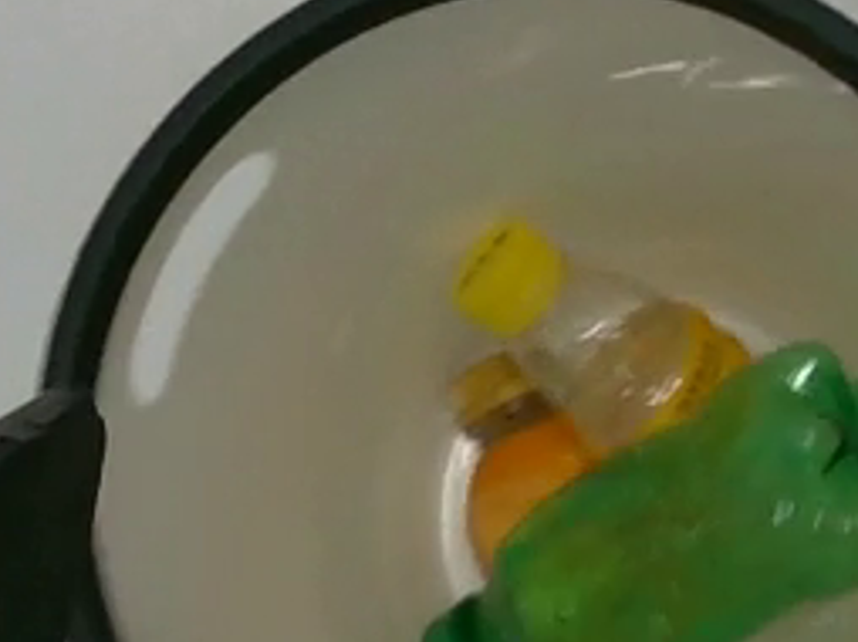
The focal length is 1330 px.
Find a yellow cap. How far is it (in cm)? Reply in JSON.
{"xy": [511, 278], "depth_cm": 34.5}
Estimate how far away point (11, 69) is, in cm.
57.5
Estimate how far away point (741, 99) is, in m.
0.283
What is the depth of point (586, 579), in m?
0.320
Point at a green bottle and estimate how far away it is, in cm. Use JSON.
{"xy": [751, 508], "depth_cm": 30.9}
